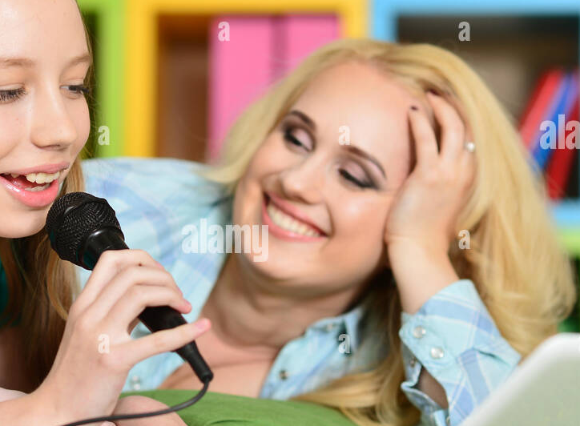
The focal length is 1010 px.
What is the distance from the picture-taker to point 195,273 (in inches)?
62.5

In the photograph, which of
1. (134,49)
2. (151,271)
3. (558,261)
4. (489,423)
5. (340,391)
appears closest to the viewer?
(489,423)

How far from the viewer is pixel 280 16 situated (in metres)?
2.32

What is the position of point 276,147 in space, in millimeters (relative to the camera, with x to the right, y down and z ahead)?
(-20, -96, 1509)

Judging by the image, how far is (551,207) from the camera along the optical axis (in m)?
2.17

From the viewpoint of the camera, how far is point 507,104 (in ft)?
8.52

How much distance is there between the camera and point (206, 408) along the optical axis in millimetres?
1115

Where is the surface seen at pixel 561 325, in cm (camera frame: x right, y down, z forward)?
(62, 26, 234)

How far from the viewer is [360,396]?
1432mm

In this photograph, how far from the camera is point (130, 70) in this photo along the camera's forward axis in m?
2.30

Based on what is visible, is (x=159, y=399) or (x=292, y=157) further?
(x=292, y=157)

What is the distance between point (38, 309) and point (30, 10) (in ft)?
1.30

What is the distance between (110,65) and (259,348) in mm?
963

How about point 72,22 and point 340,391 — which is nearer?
point 72,22

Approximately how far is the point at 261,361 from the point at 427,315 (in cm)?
31

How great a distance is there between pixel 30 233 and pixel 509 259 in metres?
0.84

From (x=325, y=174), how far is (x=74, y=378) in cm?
71

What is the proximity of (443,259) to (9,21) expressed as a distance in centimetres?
74

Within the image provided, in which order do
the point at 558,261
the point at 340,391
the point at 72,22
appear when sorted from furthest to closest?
the point at 558,261 → the point at 340,391 → the point at 72,22

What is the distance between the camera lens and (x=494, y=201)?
1577 mm

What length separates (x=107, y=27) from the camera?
230 centimetres

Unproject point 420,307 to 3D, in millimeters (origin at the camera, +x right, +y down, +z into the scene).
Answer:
(181, 132, 1405)

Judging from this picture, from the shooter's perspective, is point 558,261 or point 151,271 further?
point 558,261
